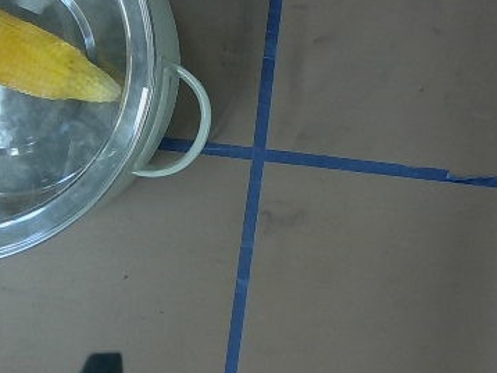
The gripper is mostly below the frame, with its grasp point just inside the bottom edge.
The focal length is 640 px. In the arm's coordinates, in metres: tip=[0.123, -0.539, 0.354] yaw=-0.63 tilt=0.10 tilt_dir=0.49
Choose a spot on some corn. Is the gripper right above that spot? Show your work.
Corn: pixel (31, 61)
Spot straight below the gripper: (263, 198)
Gap right in the image ≈ -0.149 m
Gap up in the image ≈ 0.101 m
Image right, in the arm's axes = (cos(yaw), sin(yaw)) = (cos(-0.63), sin(-0.63)) = (0.808, -0.589)
Image up, in the arm's axes = (-sin(yaw), cos(yaw)) = (0.589, 0.808)
Move = gap right × image right + gap up × image up = -0.149 × (0.808, -0.589) + 0.101 × (0.589, 0.808) = (-0.061, 0.169) m
New position = tip + move = (0.123, -0.539) + (-0.061, 0.169) = (0.062, -0.370) m
Length of the move = √((-0.061)² + 0.169²) = 0.180 m
Lined up (within 0.02 m)? 0.180 ≥ 0.02, so no
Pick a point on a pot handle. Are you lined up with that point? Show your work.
Pot handle: pixel (182, 72)
Spot straight below the gripper: (263, 198)
Gap right in the image ≈ -0.052 m
Gap up in the image ≈ 0.091 m
Image right, in the arm's axes = (cos(yaw), sin(yaw)) = (cos(-0.63), sin(-0.63)) = (0.808, -0.589)
Image up, in the arm's axes = (-sin(yaw), cos(yaw)) = (0.589, 0.808)
Move = gap right × image right + gap up × image up = -0.052 × (0.808, -0.589) + 0.091 × (0.589, 0.808) = (0.012, 0.104) m
New position = tip + move = (0.123, -0.539) + (0.012, 0.104) = (0.135, -0.435) m
Length of the move = √(0.012² + 0.104²) = 0.105 m
Lined up (within 0.02 m)? 0.105 ≥ 0.02, so no
